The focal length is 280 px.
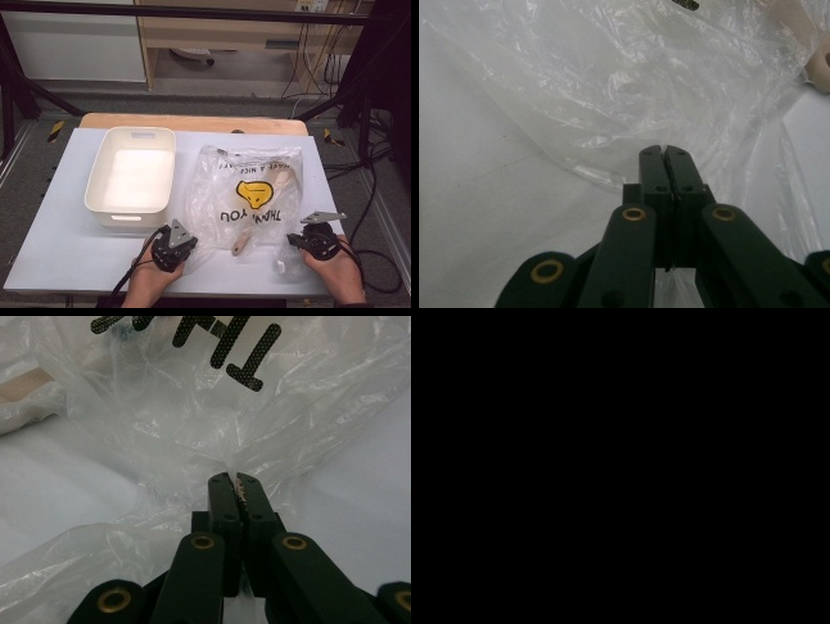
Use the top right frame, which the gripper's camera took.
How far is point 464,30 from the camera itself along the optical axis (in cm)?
16.6

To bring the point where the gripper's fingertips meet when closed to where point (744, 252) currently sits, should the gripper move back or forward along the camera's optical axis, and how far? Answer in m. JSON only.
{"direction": "back", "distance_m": 0.055}

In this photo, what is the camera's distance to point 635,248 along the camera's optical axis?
0.061 m

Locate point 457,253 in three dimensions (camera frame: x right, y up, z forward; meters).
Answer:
(-0.059, -0.035, 0.100)

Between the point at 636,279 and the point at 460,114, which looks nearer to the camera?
the point at 636,279

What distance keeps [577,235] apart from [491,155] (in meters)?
0.060

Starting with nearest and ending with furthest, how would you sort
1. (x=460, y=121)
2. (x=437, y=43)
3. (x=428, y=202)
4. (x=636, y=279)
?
(x=636, y=279) < (x=428, y=202) < (x=460, y=121) < (x=437, y=43)

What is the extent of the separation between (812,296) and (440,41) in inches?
7.81

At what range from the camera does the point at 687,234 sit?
7.9 centimetres

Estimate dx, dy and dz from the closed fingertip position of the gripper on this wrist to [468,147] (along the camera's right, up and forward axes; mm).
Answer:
(-83, 11, 13)

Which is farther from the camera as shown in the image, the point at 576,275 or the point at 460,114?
the point at 460,114

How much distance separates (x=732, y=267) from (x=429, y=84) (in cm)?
16.3

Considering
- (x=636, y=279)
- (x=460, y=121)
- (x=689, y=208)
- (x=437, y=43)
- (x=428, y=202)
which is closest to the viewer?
(x=636, y=279)

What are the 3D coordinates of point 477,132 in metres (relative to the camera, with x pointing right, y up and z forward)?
(-0.068, 0.010, 0.130)

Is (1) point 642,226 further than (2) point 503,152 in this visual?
No

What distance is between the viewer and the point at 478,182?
11.6 centimetres

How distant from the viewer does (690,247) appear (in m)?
0.079

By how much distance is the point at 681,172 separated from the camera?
90mm

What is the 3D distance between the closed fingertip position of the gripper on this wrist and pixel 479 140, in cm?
8.1

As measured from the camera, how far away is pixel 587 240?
8.5 cm

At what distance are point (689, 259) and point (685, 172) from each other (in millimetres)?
27

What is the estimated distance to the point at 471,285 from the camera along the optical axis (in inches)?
3.72

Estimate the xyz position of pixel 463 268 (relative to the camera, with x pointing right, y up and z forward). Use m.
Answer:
(-0.055, -0.040, 0.097)

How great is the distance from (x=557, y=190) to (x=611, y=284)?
5.2 centimetres

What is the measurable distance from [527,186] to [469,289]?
0.040 metres

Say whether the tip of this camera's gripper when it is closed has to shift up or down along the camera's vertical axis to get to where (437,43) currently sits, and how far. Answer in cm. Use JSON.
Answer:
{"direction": "up", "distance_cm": 7.0}

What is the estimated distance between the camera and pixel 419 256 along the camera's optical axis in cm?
10.0
